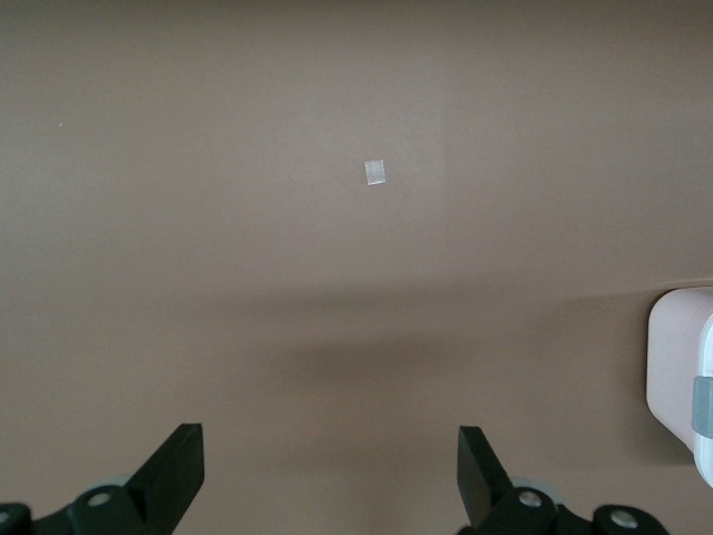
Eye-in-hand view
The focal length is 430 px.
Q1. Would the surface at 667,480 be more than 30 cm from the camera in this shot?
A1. yes

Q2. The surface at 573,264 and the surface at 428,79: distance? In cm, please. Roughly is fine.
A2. 30 cm

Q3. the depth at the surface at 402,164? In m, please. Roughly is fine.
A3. 0.53 m

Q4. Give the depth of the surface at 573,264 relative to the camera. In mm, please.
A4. 554 mm

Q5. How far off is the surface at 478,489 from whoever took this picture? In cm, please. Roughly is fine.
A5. 12 cm

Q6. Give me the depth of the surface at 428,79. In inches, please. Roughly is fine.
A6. 20 in

